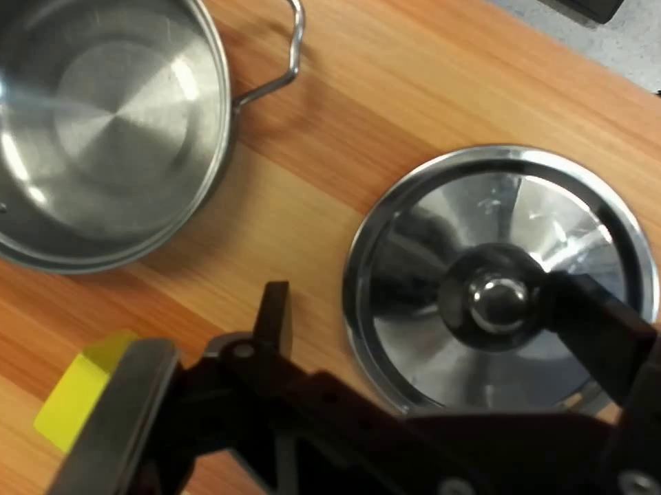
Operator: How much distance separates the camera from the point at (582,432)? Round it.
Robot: 3 inches
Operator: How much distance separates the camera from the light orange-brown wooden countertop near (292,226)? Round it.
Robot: 7 inches
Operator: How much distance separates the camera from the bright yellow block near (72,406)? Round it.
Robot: 6 inches
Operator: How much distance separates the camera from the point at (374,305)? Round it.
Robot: 7 inches
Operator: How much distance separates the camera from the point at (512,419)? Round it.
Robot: 4 inches
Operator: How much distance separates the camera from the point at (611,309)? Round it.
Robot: 5 inches
